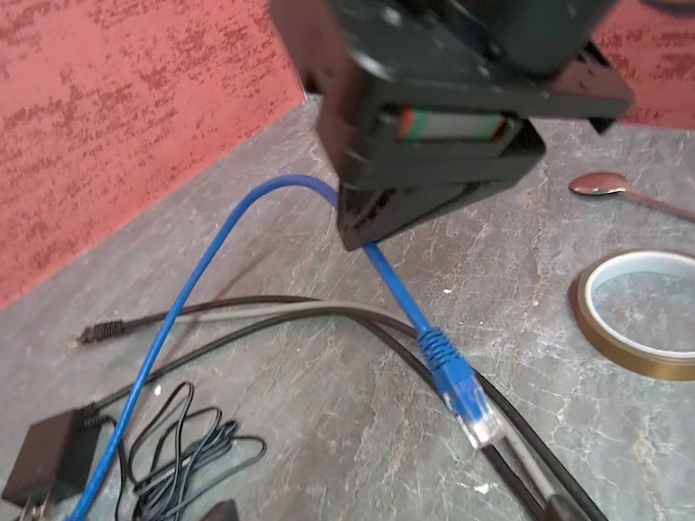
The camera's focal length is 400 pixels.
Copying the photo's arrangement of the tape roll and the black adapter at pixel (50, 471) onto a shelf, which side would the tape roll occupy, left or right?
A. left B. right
B

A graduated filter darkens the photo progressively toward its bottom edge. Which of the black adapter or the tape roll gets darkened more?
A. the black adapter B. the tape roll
A

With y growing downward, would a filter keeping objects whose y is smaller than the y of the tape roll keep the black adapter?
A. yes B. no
B

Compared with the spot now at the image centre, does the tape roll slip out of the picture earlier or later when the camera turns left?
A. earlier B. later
A

